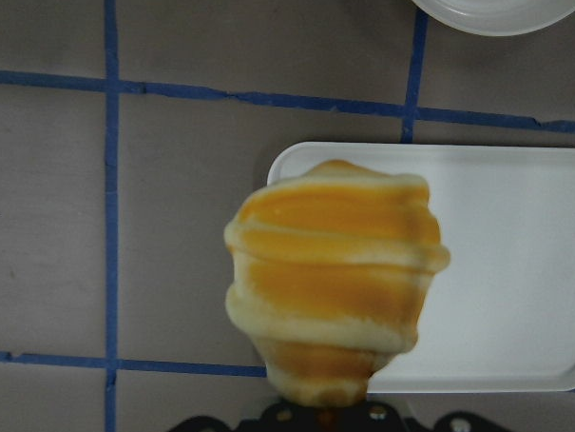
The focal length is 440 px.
Question: How far is the spot at (221, 385) from where the picture was taken? (in inches) Use a full sentence.
Answer: The estimated depth of the spot at (221, 385) from the camera is 15.7 inches.

Question: What's the straight distance from the spot at (281, 232) over to the spot at (221, 385)? (in inches) Use a full sentence.
Answer: The distance from the spot at (281, 232) to the spot at (221, 385) is 12.8 inches.

Question: distance from camera to the spot at (479, 270)? (in inches) Use a full sentence.
Answer: The z-distance from the camera to the spot at (479, 270) is 15.2 inches.

Question: Figure out the depth difference between the spot at (269, 111) and the closer spot at (257, 256)
(in inches) Use a full sentence.
Answer: How much farther the spot at (269, 111) is than the spot at (257, 256) from the camera: 9.3 inches.

Question: Say the depth of the spot at (133, 255). (in inches) Use a full sentence.
Answer: The camera is separated from the spot at (133, 255) by 14.7 inches.

Question: Which is closer: the spot at (281, 232), the spot at (124, 18)? Use a full sentence.
Answer: The spot at (281, 232) and the spot at (124, 18) differ in depth, and the closer of them is the spot at (281, 232).

Question: Work out how far the spot at (479, 270) is from the spot at (133, 255). (in inches) Use a full sentence.
Answer: The distance separating the spot at (479, 270) and the spot at (133, 255) is roughly 11.7 inches.

